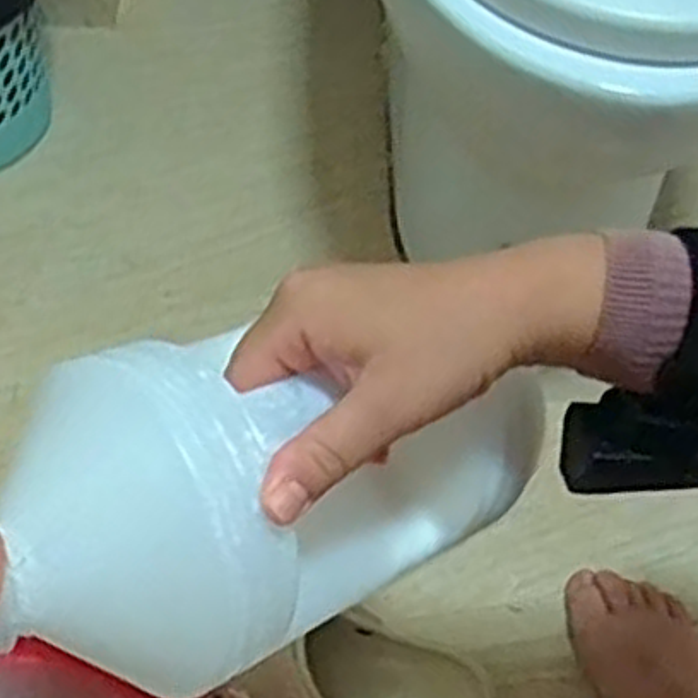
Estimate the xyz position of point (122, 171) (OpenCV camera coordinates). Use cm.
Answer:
(-23.2, -18.2, 108.7)

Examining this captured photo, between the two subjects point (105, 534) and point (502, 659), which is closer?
point (105, 534)

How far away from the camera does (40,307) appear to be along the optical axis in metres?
0.987

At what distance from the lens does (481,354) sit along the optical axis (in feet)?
1.243

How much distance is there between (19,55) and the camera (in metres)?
0.989

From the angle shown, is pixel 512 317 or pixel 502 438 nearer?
pixel 512 317

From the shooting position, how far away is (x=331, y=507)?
45.4cm

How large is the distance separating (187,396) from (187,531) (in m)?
0.048

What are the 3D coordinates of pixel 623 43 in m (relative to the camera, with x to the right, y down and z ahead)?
(0.160, -0.178, 0.616)

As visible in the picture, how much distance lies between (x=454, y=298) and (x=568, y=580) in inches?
20.65

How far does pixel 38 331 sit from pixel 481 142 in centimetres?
43.8

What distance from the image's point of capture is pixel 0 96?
1004 mm

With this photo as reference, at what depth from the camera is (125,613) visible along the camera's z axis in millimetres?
367

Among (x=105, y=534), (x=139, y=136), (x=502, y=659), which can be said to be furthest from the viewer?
(x=139, y=136)

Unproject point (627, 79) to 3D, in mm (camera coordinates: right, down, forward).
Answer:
(162, -157, 618)

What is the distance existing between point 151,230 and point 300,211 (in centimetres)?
14.8

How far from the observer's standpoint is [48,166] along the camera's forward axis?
1.083 m

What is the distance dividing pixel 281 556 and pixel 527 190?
52.8 centimetres

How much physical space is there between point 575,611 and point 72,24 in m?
0.814

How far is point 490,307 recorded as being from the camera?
1.246ft

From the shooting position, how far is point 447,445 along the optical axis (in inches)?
18.18

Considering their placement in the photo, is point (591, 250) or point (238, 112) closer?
point (591, 250)

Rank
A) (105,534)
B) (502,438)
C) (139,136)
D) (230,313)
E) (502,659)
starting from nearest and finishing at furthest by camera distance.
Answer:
1. (105,534)
2. (502,438)
3. (502,659)
4. (230,313)
5. (139,136)
